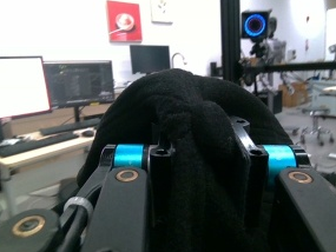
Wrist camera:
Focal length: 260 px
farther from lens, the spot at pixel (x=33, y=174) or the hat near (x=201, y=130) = spot at pixel (x=33, y=174)
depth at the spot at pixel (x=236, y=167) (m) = 0.08
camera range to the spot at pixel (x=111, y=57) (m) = 3.14
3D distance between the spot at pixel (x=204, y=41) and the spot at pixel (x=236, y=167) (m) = 4.17
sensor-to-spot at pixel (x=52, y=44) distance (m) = 2.74
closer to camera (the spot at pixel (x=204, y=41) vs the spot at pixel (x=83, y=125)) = spot at pixel (x=83, y=125)
